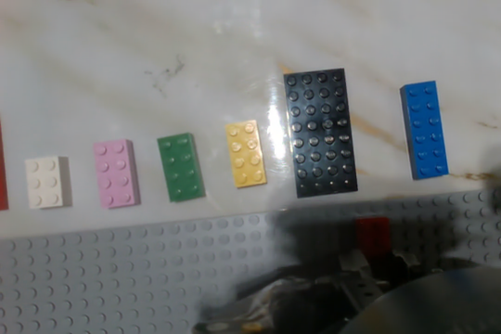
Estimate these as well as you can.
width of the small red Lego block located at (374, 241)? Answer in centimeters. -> I'd estimate 1.6 cm.
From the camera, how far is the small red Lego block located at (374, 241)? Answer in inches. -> About 8.4 in.
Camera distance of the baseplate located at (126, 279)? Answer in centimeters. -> It's 21.1 cm away.
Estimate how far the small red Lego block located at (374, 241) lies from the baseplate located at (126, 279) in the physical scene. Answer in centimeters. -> Roughly 12.6 cm in a straight line.
